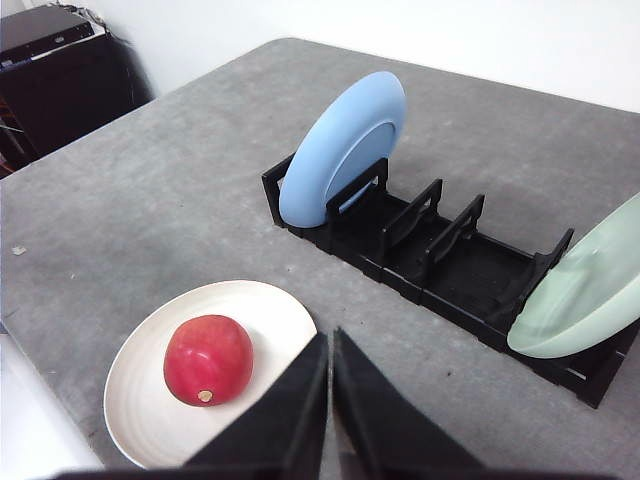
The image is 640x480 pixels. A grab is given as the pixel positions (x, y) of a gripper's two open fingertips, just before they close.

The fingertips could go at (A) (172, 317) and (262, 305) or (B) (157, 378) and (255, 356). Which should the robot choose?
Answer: B

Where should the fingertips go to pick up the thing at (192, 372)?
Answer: [[161, 388], [253, 331]]

